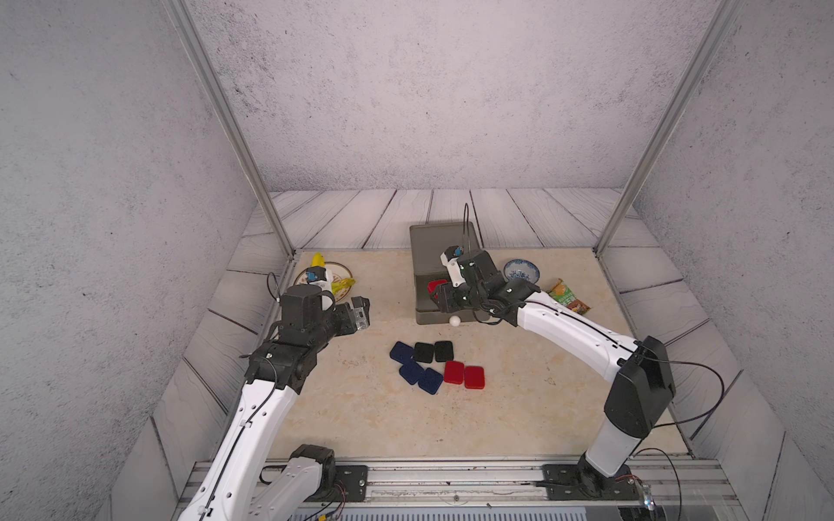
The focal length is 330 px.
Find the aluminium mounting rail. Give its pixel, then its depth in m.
(668, 483), 0.758 m
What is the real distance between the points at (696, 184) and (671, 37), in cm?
35.2
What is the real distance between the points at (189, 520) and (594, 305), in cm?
109.5
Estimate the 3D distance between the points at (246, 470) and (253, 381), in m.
0.112
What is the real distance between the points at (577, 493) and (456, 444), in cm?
28.3
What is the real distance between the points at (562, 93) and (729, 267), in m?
0.577
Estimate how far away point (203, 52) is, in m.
0.771
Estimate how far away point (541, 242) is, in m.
1.266
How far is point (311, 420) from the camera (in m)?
0.848
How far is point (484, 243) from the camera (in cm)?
125.8
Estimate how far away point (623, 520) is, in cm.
70.1
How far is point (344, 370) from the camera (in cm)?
93.7
